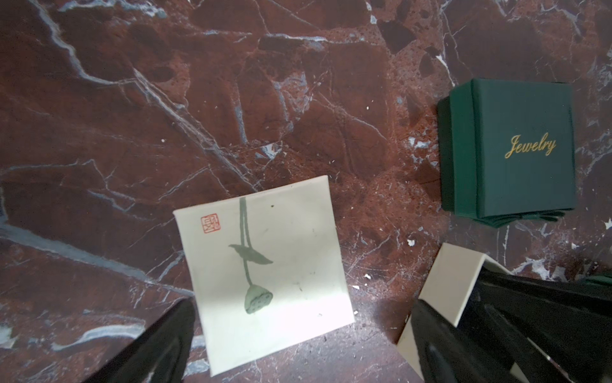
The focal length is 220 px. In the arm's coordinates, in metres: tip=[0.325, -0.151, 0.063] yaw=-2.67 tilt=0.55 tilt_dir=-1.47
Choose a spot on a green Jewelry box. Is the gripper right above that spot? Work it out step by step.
Green Jewelry box: at (504, 123)
Where the gripper would land: (293, 285)
Gap right in the image ≈ 0.136 m
Gap up in the image ≈ 0.092 m
Image right, in the arm's axes = (cos(yaw), sin(yaw)) = (cos(-2.67), sin(-2.67)) = (-0.891, -0.454)
Image up, in the arm's axes = (-sin(yaw), cos(yaw)) = (0.454, -0.891)
Move = gap right × image right + gap up × image up = 0.136 × (-0.891, -0.454) + 0.092 × (0.454, -0.891) = (-0.079, -0.144) m
New position = tip + move = (0.325, -0.151) + (-0.079, -0.144) = (0.246, -0.295) m
Distance to move = √((-0.079)² + (-0.144)²) = 0.164 m
Lined up (within 0.02 m)? 0.164 ≥ 0.02, so no
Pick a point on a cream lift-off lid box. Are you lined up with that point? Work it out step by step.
Cream lift-off lid box: at (262, 246)
Where the gripper would land: (293, 285)
Gap right in the image ≈ -0.018 m
Gap up in the image ≈ 0.022 m
Image right, in the arm's axes = (cos(yaw), sin(yaw)) = (cos(-2.67), sin(-2.67)) = (-0.891, -0.454)
Image up, in the arm's axes = (-sin(yaw), cos(yaw)) = (0.454, -0.891)
Move = gap right × image right + gap up × image up = -0.018 × (-0.891, -0.454) + 0.022 × (0.454, -0.891) = (0.026, -0.011) m
New position = tip + move = (0.325, -0.151) + (0.026, -0.011) = (0.351, -0.162) m
Distance to move = √(0.026² + (-0.011)²) = 0.028 m
Lined up (within 0.02 m)? 0.028 ≥ 0.02, so no
